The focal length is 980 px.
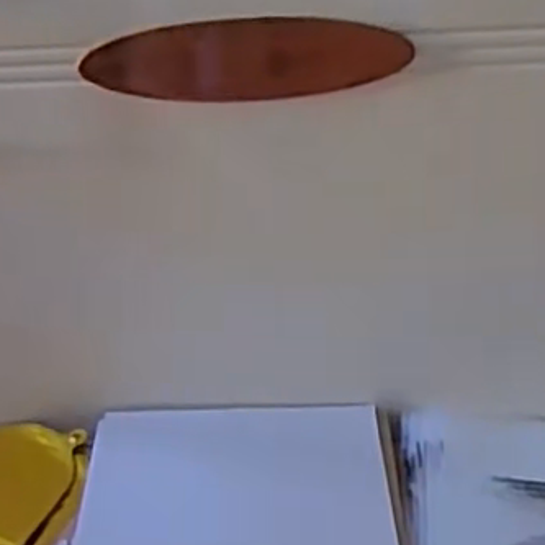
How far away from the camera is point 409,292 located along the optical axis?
720 mm

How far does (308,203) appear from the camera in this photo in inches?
27.66

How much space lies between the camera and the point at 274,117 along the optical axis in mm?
683

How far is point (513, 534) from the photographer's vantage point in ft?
1.978

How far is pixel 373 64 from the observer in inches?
23.43

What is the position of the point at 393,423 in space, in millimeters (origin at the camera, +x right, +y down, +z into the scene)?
(86, 107, 703)

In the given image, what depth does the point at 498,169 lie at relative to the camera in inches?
27.79

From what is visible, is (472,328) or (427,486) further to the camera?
(472,328)

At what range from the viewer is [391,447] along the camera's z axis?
0.684 m

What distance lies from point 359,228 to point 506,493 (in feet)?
0.680

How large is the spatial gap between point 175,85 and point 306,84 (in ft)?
0.268

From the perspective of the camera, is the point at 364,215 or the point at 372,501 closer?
the point at 372,501

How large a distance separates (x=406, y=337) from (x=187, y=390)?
16.4 cm

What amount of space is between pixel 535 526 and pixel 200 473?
217 mm

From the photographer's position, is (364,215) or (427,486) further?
(364,215)

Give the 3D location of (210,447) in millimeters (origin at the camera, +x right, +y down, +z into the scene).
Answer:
(-43, 122, 681)

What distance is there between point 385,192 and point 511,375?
0.529 feet

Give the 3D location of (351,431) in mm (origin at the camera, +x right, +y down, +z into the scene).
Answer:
(55, 113, 699)

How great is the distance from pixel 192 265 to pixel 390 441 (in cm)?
18.5

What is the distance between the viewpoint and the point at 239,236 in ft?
2.284

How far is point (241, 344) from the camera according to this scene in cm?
70.1
